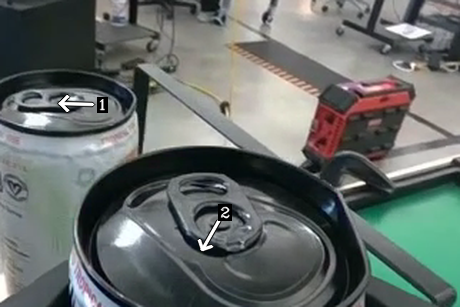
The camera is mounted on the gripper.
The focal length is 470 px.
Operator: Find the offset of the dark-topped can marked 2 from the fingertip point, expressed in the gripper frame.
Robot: 0.3 cm left, 1.9 cm up, 2.1 cm back.
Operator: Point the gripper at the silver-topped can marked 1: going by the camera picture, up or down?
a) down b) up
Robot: b)
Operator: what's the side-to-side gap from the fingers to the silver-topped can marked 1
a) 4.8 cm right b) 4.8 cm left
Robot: b)
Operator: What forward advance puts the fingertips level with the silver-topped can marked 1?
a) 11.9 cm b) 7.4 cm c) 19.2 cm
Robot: b)
